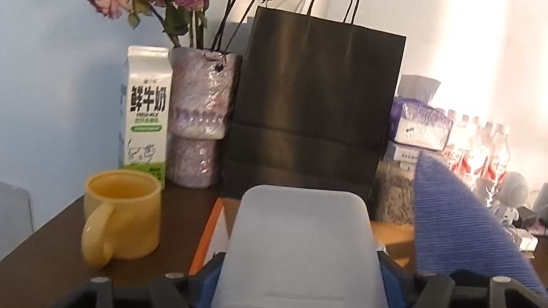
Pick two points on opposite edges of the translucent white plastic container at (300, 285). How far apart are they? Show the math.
Real size ≈ 5.7 cm
Edge pixels: (221, 273), (380, 274)
Apparent size = sqrt((380 - 221)^2 + (274 - 273)^2) = 159 px
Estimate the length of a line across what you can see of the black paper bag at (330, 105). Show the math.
Real size ≈ 25.2 cm
Edge pixels: (238, 88), (389, 117)
Apparent size = sqrt((389 - 238)^2 + (117 - 88)^2) = 154 px
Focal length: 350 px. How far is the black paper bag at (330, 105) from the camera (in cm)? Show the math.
Depth = focal length * real size / apparent size = 350 * 25.2 / 154 = 57.3 cm
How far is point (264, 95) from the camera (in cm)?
55.1
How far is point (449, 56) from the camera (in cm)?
63.5
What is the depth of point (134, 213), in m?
0.340
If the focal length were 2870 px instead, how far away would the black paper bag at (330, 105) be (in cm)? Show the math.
Depth = focal length * real size / apparent size = 2870 * 25.2 / 154 = 469.6 cm
